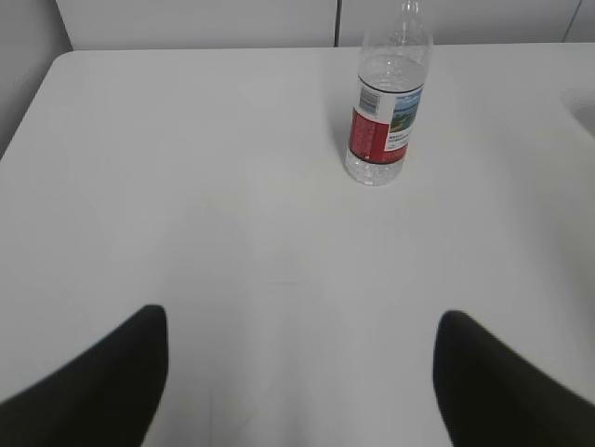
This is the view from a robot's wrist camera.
lens-to-spot at (x=535, y=284) distance (cm): 42.0
lens-to-spot at (x=132, y=349) distance (cm): 9.4
the spot at (x=543, y=14) depth value (cm): 72.3
camera range to the spot at (x=177, y=206) (cm): 48.0
